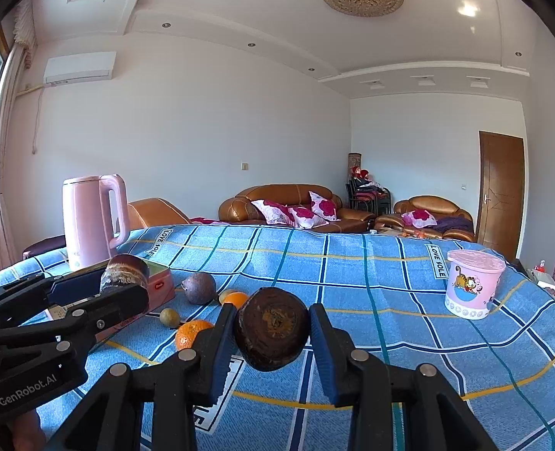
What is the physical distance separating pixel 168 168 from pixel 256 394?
2530mm

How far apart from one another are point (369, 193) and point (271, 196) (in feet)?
5.903

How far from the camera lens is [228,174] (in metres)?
2.793

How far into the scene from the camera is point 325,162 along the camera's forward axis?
3977 millimetres

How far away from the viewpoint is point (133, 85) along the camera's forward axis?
1.842 metres

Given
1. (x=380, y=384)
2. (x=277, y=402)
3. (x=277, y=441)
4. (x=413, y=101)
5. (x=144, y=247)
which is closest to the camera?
(x=380, y=384)

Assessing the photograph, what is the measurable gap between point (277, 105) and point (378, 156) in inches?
84.81

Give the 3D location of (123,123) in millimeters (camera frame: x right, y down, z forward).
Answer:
(-1547, -1082, 1866)

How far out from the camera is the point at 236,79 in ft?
8.712

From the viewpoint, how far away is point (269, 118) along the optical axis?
10.139 feet

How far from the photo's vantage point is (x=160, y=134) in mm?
2167

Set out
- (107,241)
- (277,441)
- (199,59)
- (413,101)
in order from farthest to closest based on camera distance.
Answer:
1. (413,101)
2. (199,59)
3. (107,241)
4. (277,441)

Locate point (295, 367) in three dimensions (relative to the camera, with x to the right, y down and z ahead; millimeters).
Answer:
(18, 133, 192)

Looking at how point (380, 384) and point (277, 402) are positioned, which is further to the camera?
point (277, 402)

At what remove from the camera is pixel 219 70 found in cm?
247.8

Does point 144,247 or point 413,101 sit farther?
point 413,101

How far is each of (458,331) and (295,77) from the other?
4.017 metres

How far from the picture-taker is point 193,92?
7.622ft

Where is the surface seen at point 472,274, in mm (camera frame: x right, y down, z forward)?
(266, 58, 234)

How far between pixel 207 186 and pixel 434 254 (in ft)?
8.376

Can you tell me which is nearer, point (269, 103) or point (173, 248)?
point (173, 248)

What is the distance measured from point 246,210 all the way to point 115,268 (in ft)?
8.073

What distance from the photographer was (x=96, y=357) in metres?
0.168
